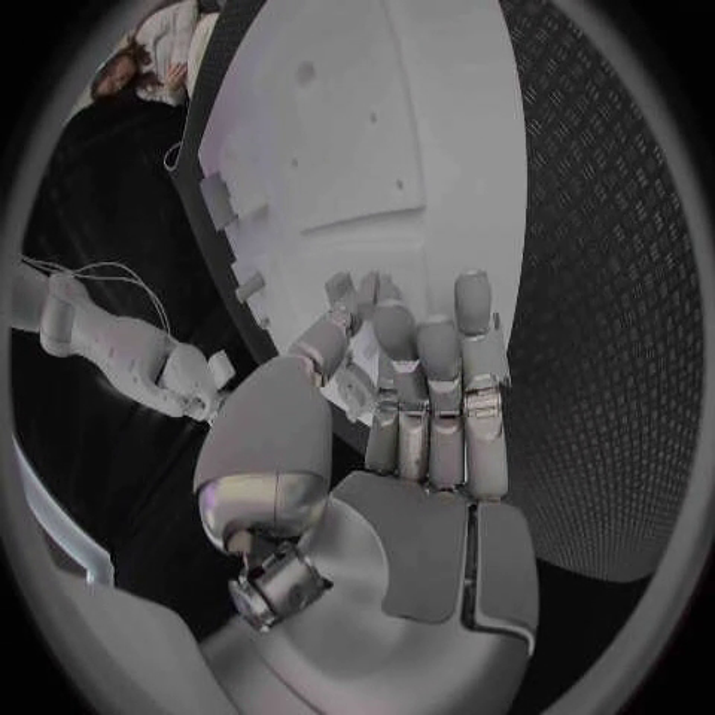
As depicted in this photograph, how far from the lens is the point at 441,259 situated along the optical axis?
0.104 m

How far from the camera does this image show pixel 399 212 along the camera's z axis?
103 millimetres

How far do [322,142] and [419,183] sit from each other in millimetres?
65

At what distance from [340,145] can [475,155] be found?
0.072 metres

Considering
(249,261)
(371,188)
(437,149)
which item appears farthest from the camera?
(249,261)

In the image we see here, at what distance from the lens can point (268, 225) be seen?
0.187 metres

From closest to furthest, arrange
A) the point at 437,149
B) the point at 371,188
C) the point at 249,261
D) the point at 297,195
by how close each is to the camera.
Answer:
the point at 437,149
the point at 371,188
the point at 297,195
the point at 249,261

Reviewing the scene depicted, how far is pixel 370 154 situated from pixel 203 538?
4.232ft

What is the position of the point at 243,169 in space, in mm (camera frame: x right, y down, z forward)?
(-117, -152, 151)

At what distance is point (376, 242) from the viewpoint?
0.403 ft

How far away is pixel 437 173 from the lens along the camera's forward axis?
0.260ft

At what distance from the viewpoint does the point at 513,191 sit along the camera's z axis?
0.207 feet

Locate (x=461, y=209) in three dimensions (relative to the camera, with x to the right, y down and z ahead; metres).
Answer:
(0.049, -0.058, 0.082)

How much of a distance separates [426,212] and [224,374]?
1.274 feet

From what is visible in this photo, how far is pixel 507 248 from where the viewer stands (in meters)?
0.078

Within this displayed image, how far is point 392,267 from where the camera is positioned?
120 mm

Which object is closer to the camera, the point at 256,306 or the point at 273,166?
the point at 273,166

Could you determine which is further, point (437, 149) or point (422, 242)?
point (422, 242)

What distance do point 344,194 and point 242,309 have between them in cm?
44.0

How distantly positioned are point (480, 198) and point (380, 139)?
5.3cm

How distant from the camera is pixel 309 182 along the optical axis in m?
0.120

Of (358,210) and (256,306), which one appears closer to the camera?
(358,210)

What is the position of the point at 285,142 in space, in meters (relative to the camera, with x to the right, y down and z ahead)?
(-0.055, -0.127, 0.112)
